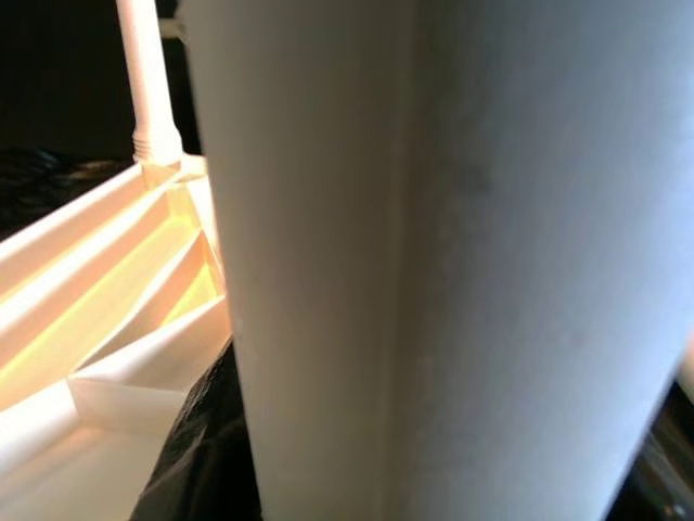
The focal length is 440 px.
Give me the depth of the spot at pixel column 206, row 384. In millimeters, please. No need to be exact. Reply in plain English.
From the viewpoint of this photo, the spot at pixel column 206, row 384 is 70 millimeters away.
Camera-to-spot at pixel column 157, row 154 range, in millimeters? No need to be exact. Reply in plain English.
The spot at pixel column 157, row 154 has a depth from the camera of 416 millimeters.
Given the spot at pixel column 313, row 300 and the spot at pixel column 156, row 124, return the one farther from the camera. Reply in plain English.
Between the spot at pixel column 313, row 300 and the spot at pixel column 156, row 124, the greater distance from the camera belongs to the spot at pixel column 156, row 124.
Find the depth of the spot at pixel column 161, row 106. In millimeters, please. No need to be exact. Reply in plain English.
Measured from the camera, the spot at pixel column 161, row 106 is 412 millimeters away.
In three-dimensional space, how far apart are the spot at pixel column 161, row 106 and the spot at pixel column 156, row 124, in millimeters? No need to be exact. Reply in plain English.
Measured point to point, the spot at pixel column 161, row 106 and the spot at pixel column 156, row 124 are 17 millimeters apart.
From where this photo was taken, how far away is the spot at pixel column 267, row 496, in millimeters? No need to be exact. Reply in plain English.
The camera sees the spot at pixel column 267, row 496 at a depth of 67 millimeters.
